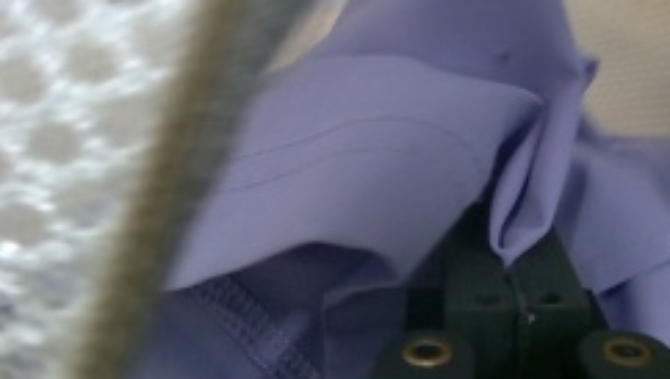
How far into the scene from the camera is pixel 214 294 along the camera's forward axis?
129mm

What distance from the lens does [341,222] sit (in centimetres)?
10.2

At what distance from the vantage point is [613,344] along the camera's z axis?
0.067 metres

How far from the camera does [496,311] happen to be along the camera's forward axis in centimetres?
7.7

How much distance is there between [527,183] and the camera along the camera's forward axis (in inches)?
4.20

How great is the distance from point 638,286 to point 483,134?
0.047 metres

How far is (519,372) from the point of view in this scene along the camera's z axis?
0.076 m

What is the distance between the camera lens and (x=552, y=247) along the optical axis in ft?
0.307

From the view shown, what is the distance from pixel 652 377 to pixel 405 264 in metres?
0.049

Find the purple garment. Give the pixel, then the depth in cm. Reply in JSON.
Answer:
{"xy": [402, 150], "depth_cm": 10.3}

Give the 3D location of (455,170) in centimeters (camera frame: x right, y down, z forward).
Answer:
(2.1, -0.3, 10.3)

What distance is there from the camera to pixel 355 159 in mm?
105

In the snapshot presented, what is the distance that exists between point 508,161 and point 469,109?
0.013 metres

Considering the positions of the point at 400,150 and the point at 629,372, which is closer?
the point at 629,372

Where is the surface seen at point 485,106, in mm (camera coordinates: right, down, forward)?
(27, -15, 107)

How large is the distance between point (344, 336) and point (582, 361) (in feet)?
0.185

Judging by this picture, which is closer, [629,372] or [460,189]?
[629,372]
